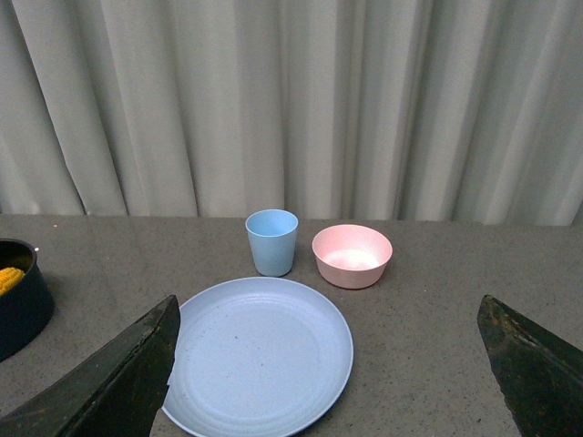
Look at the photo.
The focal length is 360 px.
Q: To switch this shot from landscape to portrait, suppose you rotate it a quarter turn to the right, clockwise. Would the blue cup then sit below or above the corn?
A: below
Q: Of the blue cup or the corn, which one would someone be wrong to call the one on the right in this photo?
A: the corn
